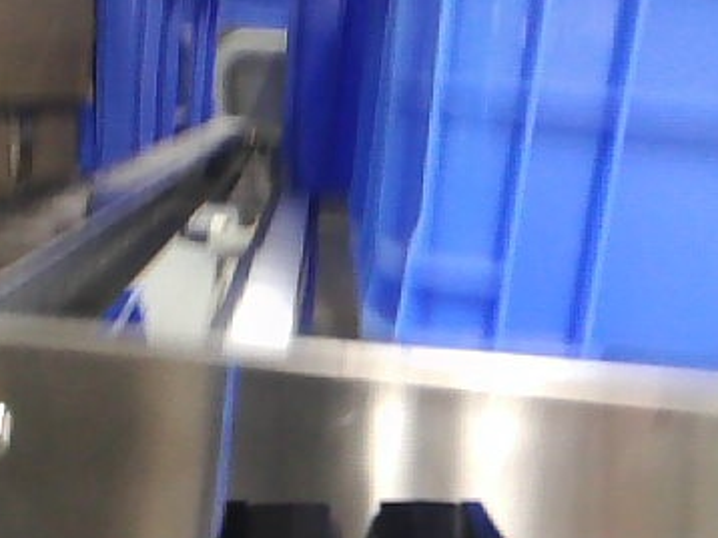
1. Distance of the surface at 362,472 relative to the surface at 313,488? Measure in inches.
I get 0.5 in.
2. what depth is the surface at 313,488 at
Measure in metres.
Estimated at 0.253 m.
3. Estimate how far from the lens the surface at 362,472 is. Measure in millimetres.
256 mm.
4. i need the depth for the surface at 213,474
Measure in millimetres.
248 mm or so.
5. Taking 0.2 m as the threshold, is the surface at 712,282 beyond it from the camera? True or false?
True
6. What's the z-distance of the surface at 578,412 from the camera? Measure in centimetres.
The surface at 578,412 sits about 26.0 cm away.
